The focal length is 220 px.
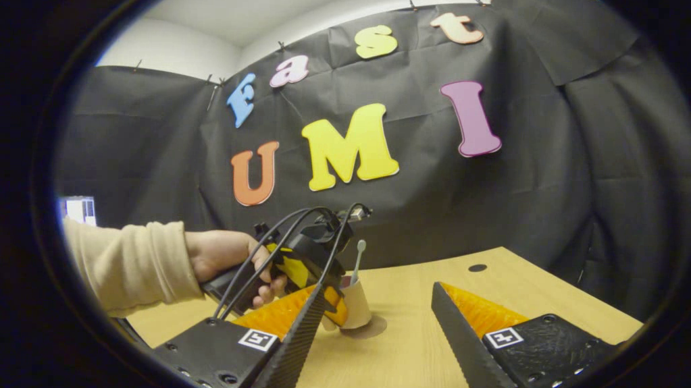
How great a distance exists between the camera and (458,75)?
0.59m

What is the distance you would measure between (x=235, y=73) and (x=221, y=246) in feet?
5.12

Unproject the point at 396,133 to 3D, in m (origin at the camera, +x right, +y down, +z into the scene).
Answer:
(0.168, -0.233, 0.689)

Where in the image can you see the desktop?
[404, 362]

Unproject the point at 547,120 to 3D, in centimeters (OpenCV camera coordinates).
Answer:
(65.8, -28.6, 43.8)

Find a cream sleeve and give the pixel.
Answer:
[128,267]

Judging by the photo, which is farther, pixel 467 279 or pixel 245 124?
pixel 245 124

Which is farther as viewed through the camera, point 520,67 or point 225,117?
point 225,117

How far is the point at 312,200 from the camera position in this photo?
785 millimetres

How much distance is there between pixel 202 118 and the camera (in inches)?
45.24

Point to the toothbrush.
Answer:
[360, 250]

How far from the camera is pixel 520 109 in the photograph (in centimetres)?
48.6

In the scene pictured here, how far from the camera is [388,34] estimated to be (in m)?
0.75

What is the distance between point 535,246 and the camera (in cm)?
48.1

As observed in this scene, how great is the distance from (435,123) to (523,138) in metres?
0.31

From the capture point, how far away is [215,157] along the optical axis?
1.05 meters

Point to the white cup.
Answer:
(354, 304)

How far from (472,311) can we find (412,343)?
0.28 m

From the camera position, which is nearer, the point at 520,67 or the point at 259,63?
the point at 520,67

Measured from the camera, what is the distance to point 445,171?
0.60m

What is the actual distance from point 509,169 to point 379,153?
0.43m
